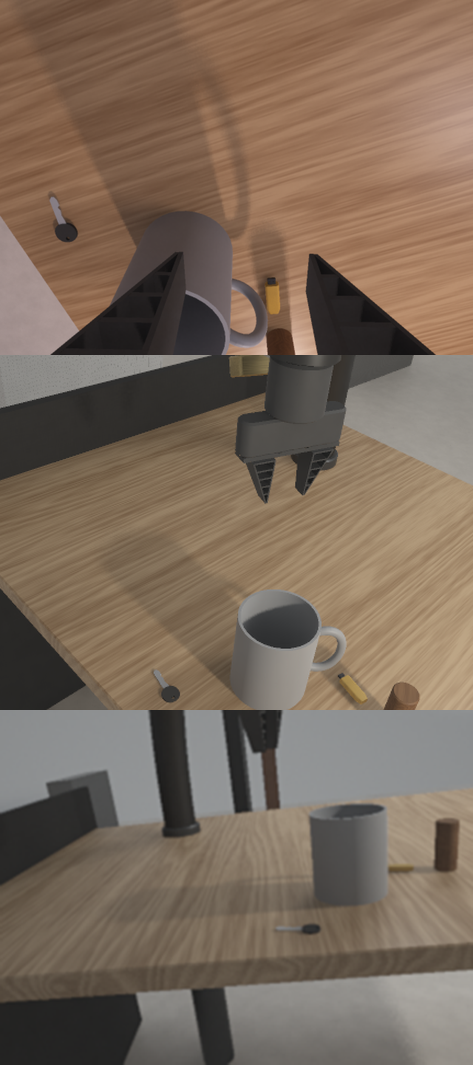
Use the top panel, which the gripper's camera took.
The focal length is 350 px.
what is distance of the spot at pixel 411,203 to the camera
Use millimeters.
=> 319 mm
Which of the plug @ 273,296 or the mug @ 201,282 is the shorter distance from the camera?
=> the mug
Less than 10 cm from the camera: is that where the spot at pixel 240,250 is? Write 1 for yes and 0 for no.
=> 0
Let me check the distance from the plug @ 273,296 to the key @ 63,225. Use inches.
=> 8.4 in
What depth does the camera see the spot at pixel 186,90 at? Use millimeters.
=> 282 mm
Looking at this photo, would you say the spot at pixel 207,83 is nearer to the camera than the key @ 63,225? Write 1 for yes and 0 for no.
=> 1
